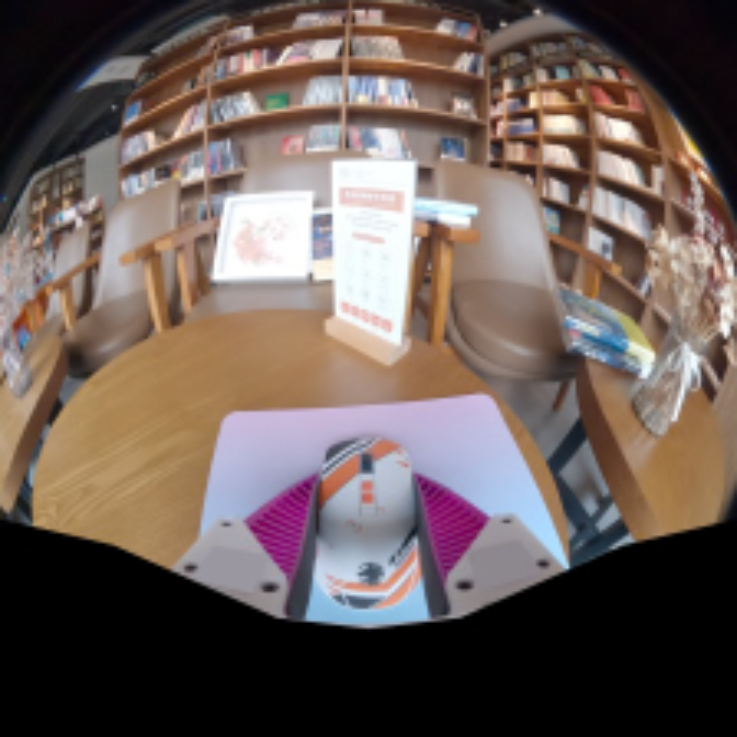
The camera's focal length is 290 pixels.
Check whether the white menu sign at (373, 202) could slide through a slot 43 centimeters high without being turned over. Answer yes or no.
yes
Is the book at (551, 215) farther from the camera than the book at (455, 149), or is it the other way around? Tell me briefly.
The book at (551, 215) sits farther back.
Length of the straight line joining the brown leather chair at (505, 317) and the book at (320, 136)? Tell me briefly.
approx 144.5 centimeters
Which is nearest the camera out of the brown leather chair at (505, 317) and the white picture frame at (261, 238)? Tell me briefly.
Should be the brown leather chair.
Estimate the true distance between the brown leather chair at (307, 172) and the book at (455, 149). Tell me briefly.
Close to 121.3 centimeters.
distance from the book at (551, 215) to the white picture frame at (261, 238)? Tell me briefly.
Roughly 271.0 centimeters.
